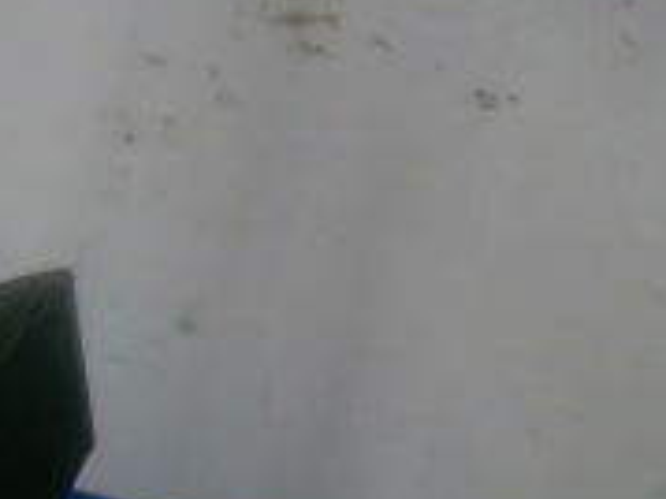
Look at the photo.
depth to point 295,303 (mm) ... 316
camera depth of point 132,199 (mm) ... 322
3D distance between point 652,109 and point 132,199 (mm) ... 200
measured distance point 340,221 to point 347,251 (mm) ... 12
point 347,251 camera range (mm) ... 312
